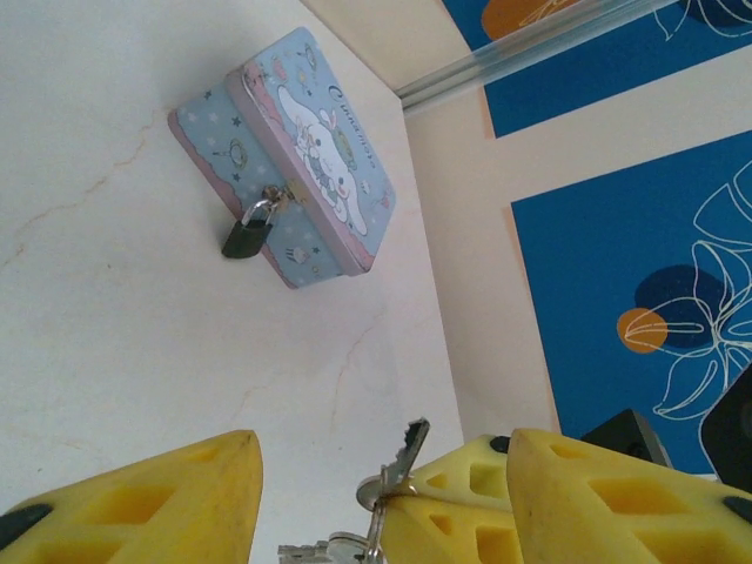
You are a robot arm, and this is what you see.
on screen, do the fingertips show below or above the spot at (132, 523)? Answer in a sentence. The fingertips appear above the spot at (132, 523) in the camera image.
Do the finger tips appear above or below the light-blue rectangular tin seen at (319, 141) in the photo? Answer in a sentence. In the photo, the finger tips are below the light-blue rectangular tin seen at (319, 141).
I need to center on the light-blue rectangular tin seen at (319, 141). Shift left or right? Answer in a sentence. With the gripper as reference, the light-blue rectangular tin seen at (319, 141) sits to the left.
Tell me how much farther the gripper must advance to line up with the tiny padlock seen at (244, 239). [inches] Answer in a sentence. Looking down the gripper's axis, the fingertips are behind the tiny padlock seen at (244, 239) by 9.6 in.
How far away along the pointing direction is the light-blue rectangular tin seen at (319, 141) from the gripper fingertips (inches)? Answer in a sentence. Looking down the gripper's axis, the fingertips are behind the light-blue rectangular tin seen at (319, 141) by 11.5 in.
